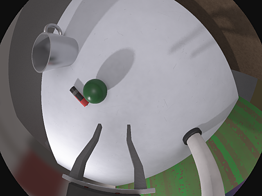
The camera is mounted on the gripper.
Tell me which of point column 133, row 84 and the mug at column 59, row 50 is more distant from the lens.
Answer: point column 133, row 84
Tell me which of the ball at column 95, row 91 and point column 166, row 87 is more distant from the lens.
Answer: point column 166, row 87
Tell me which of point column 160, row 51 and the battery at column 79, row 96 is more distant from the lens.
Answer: battery at column 79, row 96
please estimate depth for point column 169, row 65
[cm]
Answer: 18.8
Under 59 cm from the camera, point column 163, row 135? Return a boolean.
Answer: True
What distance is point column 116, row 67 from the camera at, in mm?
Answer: 193
